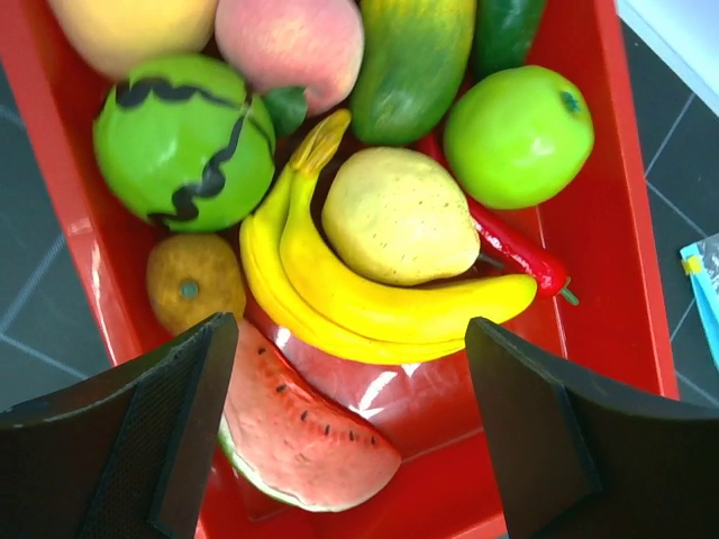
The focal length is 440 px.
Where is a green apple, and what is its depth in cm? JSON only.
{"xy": [517, 135], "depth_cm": 23.0}
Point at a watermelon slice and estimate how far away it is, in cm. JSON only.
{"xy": [297, 432], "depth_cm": 25.9}
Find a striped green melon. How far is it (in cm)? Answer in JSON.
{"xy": [180, 142], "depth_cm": 18.4}
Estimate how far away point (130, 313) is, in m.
0.192
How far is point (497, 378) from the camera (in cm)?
11.8
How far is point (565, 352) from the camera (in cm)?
32.9
